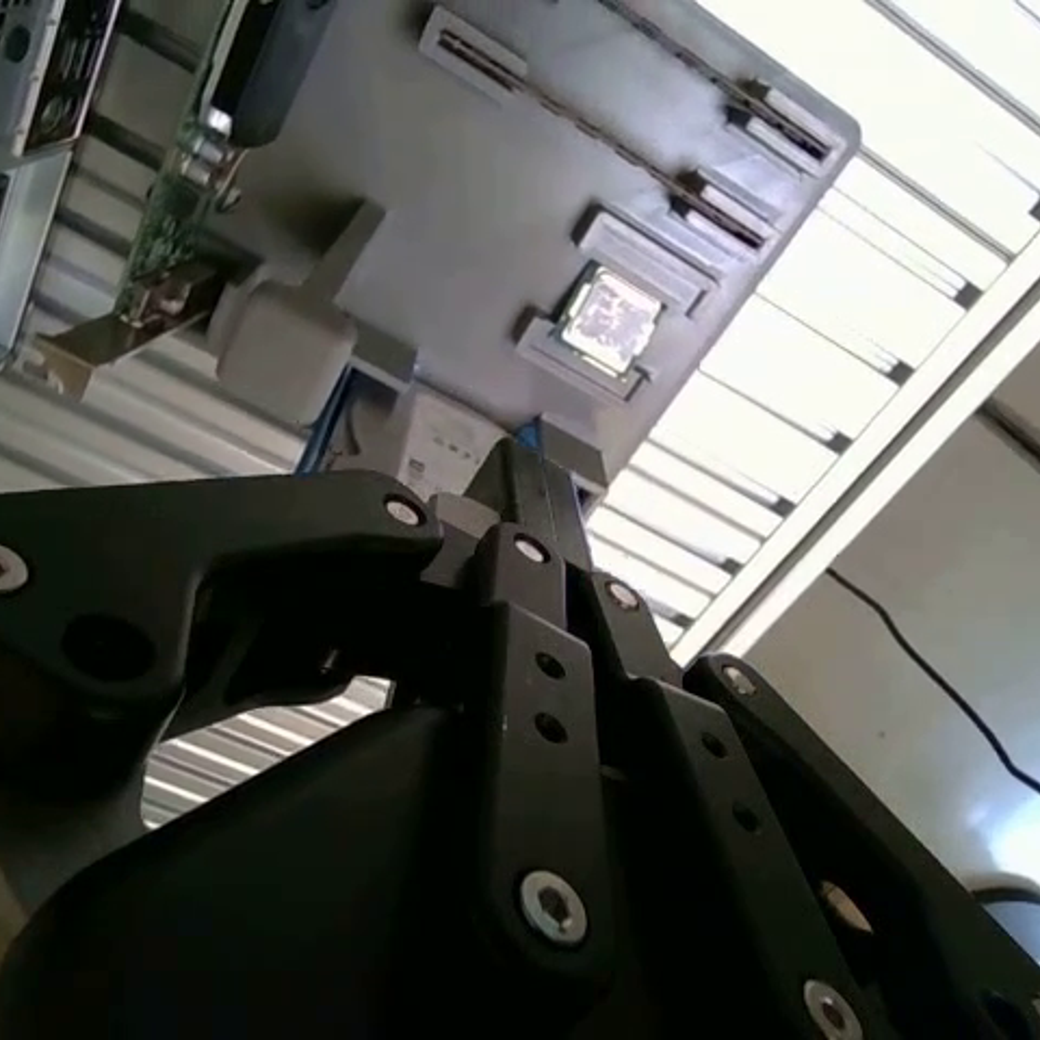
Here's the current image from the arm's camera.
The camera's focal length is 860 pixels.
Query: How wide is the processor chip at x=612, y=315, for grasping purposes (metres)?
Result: Something like 0.036 metres.
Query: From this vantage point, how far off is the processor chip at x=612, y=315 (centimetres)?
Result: About 34.5 centimetres from the camera.
